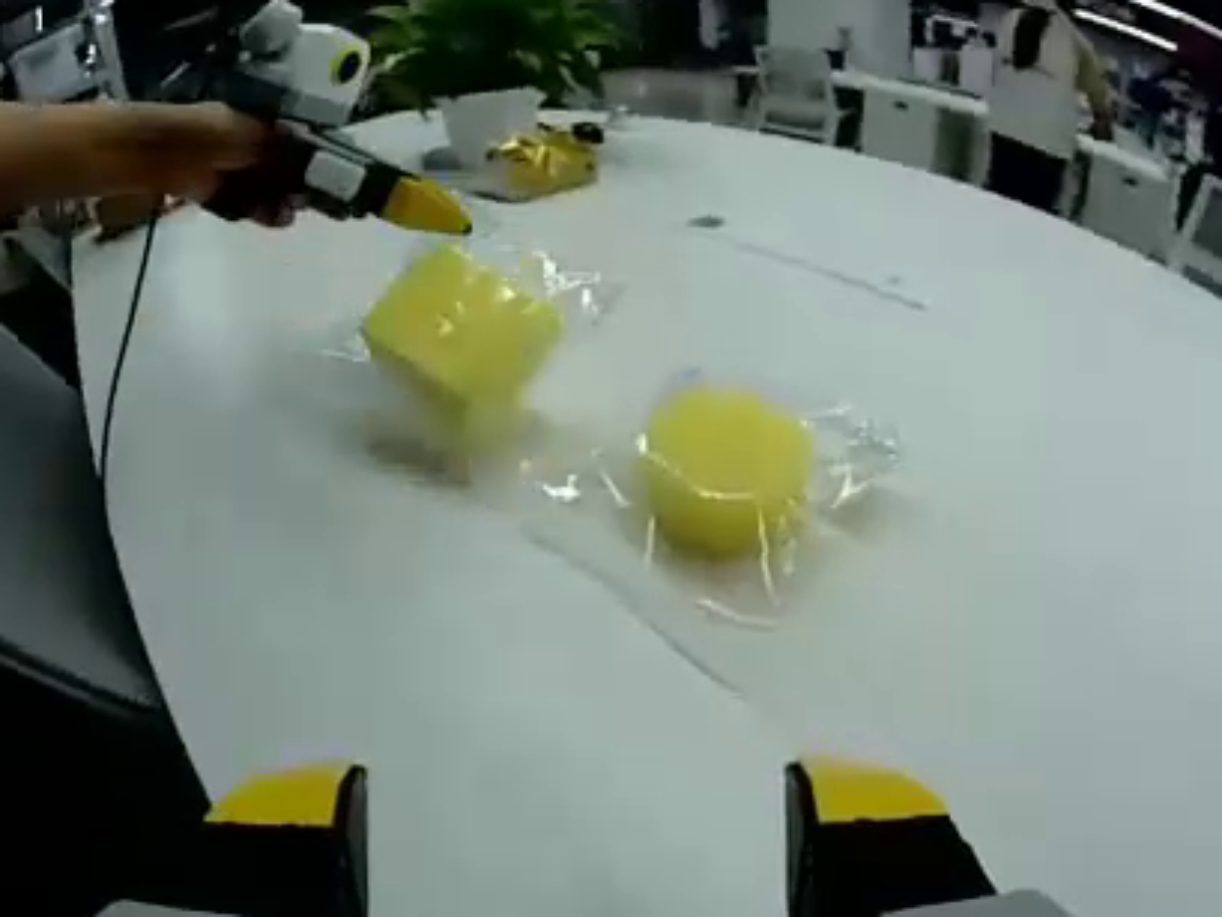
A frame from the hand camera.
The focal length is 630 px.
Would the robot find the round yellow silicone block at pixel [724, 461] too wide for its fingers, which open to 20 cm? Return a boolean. False
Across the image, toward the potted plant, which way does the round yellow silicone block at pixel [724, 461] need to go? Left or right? Left.
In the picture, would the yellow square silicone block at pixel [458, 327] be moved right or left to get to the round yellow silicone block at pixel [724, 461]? Right.
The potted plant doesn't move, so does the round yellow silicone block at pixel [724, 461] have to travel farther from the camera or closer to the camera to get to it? Farther.
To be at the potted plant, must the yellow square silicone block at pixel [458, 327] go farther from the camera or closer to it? Farther.
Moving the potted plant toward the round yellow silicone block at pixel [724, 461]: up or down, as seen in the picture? Down.
